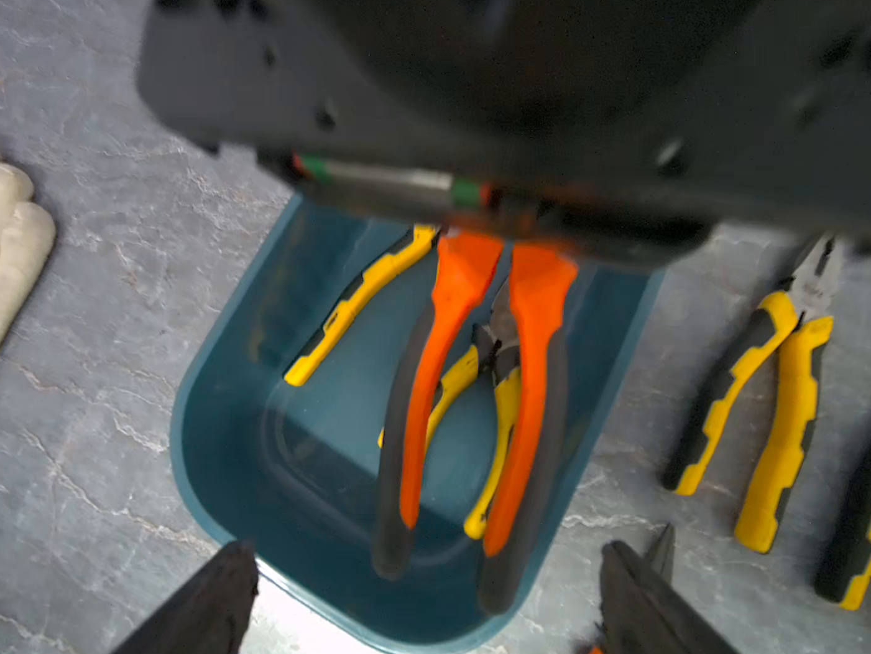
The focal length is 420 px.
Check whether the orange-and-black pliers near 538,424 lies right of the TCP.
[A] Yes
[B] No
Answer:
A
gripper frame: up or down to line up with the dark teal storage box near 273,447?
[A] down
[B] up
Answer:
A
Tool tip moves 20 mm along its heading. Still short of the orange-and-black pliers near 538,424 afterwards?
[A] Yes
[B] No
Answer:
A
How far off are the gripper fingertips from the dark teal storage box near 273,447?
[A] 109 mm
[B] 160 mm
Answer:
B
